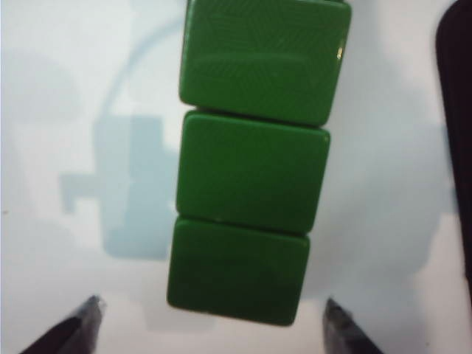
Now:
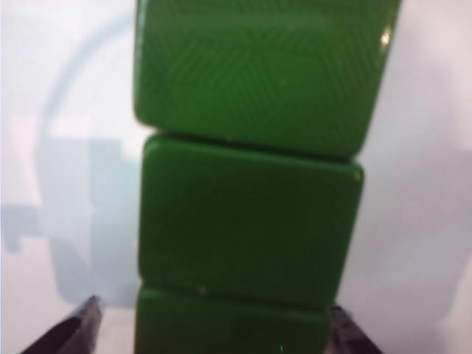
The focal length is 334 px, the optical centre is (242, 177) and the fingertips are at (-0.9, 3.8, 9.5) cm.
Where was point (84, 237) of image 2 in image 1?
[123, 203]
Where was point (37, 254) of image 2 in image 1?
[89, 215]
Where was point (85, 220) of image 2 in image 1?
[124, 191]
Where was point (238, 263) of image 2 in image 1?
[245, 199]
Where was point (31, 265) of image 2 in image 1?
[83, 224]
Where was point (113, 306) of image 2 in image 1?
[146, 259]
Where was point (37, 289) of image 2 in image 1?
[86, 245]
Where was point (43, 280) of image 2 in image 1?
[92, 237]
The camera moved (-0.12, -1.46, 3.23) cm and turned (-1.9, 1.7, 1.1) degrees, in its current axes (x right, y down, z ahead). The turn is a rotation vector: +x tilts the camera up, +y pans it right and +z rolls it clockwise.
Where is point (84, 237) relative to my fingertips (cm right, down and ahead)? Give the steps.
In image 1: (123, 203)
Lens distortion: small
With the camera's turn undone = (123, 203) rotated by (1.9, -1.7, -1.1) degrees = (112, 195)
Shift in y = 195 - 237 = -42 px
Pixels from centre = 195 - 177 = 18 px
Depth = (focal length × move down - pixels from centre × move ahead) / shift = (334 × (-1.46) - 18 × 3.23) / (-42) = (-487.64 - 58.14) / (-42) = -545.78 / (-42) = 13.0 cm
Right of the camera = (x - centre x) × depth / focal length = (84 - 242) × 13.0 / 334 = -6.1 cm
Down from the camera = (y - centre y) × depth / focal length = (237 - 177) × 13.0 / 334 = 2.3 cm
From the fingertips = (right, down, depth) - fingertips = (-6.1, 2.3, 13.0) - (-0.9, 3.8, 9.5) = (-5.2, -1.5, 3.5) cm
Would closing now pinch that exact spot? no
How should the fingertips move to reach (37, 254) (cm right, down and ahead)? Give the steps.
In image 1: (89, 215)
Lens distortion: small
With the camera's turn undone = (89, 215) rotated by (1.9, -1.7, -1.1) degrees = (78, 207)
Shift in y = 207 - 254 = -47 px
Pixels from centre = 207 - 177 = 30 px
Depth = (focal length × move down - pixels from centre × move ahead) / shift = (334 × (-1.46) - 30 × 3.23) / (-47) = (-487.64 - 96.9) / (-47) = -584.54 / (-47) = 12.4 cm
Right of the camera = (x - centre x) × depth / focal length = (37 - 242) × 12.4 / 334 = -7.6 cm
Down from the camera = (y - centre y) × depth / focal length = (254 - 177) × 12.4 / 334 = 2.9 cm
From the fingertips = (right, down, depth) - fingertips = (-7.6, 2.9, 12.4) - (-0.9, 3.8, 9.5) = (-6.7, -0.9, 2.9) cm
Would closing now pinch that exact spot? no
